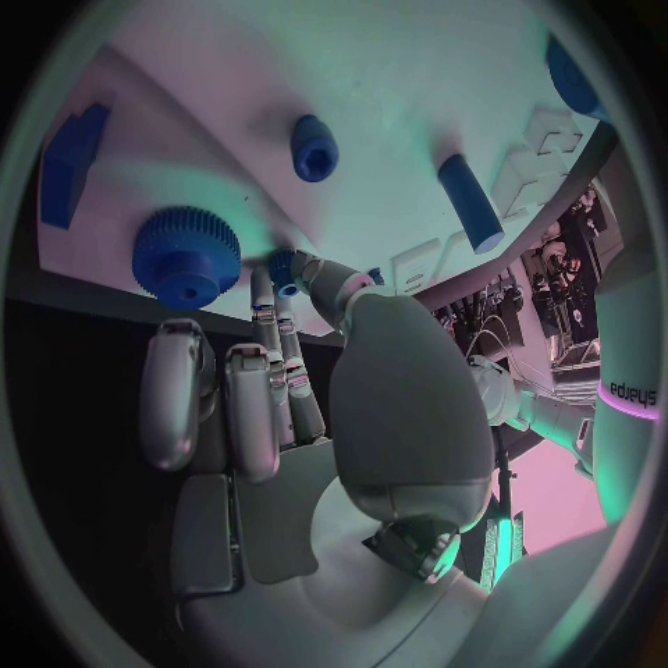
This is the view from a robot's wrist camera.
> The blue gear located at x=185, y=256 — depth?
That's 2.8 inches.
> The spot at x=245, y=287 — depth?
That's 5.7 inches.
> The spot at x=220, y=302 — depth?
That's 6.0 inches.
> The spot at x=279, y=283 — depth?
That's 4.7 inches.
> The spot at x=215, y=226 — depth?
That's 3.0 inches.
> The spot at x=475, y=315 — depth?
That's 27.1 inches.
